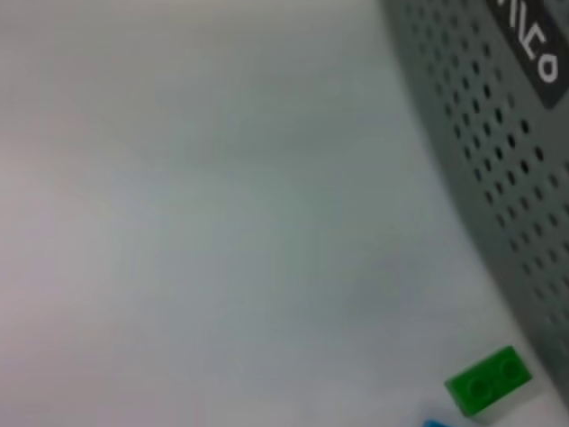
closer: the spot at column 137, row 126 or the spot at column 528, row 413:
spot at column 528, row 413
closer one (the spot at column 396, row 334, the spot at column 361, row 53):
spot at column 396, row 334
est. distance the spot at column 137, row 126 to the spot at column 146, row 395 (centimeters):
12.6
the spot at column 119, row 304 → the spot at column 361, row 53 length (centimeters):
17.4
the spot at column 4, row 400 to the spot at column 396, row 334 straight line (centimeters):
16.5
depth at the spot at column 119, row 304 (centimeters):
23.9
